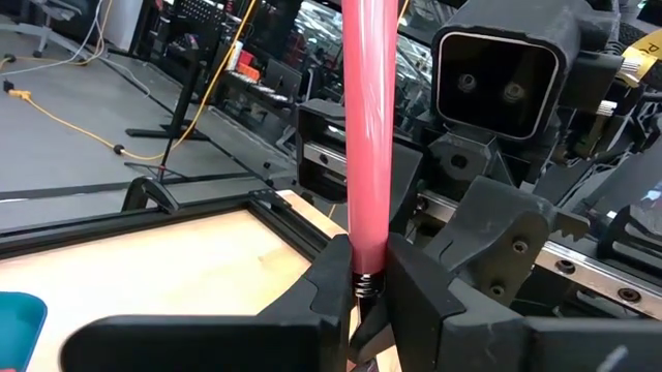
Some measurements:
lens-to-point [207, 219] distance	50.1 centimeters.
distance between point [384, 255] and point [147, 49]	539.1 centimeters.
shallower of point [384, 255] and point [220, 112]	Point [384, 255].
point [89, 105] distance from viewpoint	267.5 centimeters.
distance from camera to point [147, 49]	445.9 centimeters.
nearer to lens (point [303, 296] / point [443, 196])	Point [303, 296].
